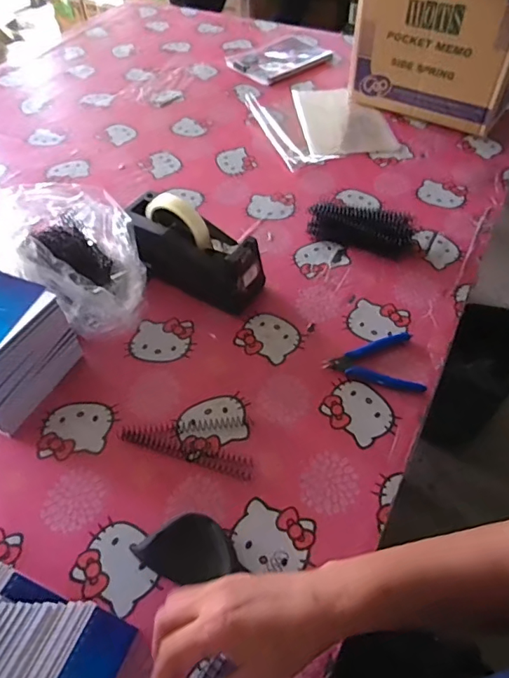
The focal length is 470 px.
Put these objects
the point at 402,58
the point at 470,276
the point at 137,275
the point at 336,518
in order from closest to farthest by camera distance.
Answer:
the point at 336,518
the point at 137,275
the point at 470,276
the point at 402,58

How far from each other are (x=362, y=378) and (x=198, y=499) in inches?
9.63

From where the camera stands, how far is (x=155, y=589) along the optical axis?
448 mm

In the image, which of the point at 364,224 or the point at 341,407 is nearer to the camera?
the point at 341,407

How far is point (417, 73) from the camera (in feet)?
2.932

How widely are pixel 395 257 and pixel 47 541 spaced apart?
1.937 feet

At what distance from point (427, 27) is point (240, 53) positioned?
0.488 meters

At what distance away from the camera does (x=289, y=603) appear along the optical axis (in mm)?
300

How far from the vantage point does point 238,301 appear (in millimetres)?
653

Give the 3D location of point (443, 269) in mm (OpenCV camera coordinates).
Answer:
(283, -104, 704)

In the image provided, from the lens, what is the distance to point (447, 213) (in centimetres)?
77.9

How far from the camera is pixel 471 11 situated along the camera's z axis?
30.30 inches

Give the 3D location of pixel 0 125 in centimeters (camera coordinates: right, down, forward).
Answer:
(-53.7, -45.2, 99.4)

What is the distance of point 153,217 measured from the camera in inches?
25.10

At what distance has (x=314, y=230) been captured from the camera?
73.7 centimetres

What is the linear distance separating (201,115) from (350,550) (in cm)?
88.2

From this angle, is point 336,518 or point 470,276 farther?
point 470,276

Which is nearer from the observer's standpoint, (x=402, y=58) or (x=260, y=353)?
(x=260, y=353)

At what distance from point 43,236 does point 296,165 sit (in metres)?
0.483

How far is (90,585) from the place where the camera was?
45.2 centimetres

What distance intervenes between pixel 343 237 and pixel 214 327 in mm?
255

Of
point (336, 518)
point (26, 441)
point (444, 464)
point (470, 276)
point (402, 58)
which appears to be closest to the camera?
point (336, 518)

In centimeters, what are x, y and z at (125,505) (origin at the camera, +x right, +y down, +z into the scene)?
(-13.7, 17.7, 49.9)
